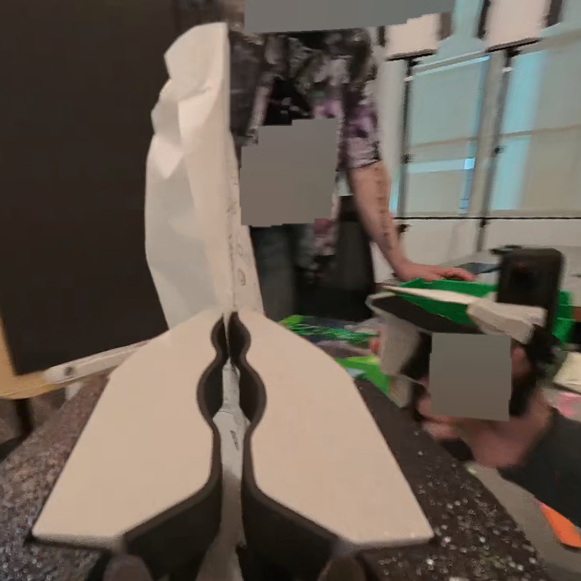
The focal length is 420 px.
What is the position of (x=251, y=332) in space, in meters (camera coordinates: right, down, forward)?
(-0.011, 0.012, 0.112)

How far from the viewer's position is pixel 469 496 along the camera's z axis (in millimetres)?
71

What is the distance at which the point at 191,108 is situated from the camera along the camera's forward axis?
0.418ft

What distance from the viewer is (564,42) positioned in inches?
155.77

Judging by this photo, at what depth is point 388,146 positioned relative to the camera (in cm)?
479.1

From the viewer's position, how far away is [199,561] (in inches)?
11.57

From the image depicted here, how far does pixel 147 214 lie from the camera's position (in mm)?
134

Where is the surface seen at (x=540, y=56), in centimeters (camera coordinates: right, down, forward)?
(197.3, -186.0, 406.2)

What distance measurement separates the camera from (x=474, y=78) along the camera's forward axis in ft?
14.241

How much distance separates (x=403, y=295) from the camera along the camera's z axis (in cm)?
88.3

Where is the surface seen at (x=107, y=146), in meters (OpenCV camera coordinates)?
(-0.198, -0.149, 0.444)

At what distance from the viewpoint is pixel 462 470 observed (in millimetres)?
77
